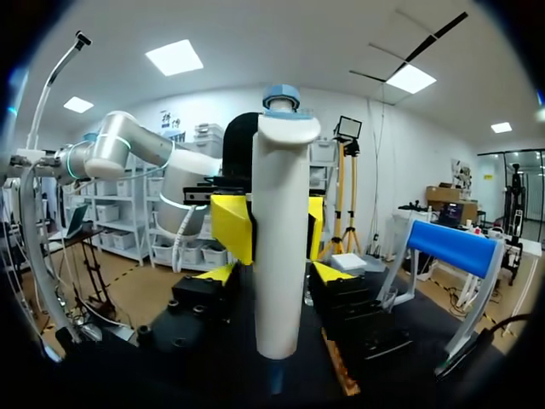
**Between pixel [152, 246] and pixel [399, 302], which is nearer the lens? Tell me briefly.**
Should be pixel [399, 302].

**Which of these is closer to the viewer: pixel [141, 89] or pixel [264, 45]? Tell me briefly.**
Looks like pixel [264, 45].

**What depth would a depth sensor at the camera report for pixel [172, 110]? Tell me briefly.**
Close to 7 ft.

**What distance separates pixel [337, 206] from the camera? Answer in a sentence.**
Its depth is about 6 ft.

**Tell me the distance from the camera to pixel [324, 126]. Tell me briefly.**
8 ft.

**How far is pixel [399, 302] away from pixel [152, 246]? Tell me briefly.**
8 ft or so.

